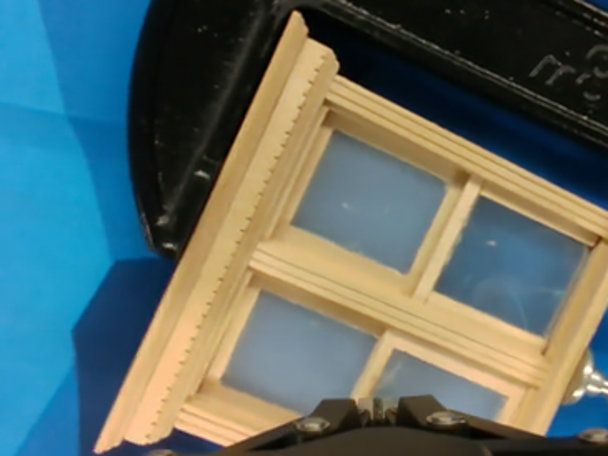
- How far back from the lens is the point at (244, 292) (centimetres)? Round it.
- About 28 cm.
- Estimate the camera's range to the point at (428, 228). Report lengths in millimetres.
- About 279 mm.
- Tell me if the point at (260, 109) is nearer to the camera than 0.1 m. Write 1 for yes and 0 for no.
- 0
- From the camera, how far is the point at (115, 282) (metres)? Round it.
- About 0.28 m.
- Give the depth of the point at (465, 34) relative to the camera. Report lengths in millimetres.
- About 259 mm.
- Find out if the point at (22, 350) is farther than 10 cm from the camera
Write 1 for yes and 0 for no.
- 1
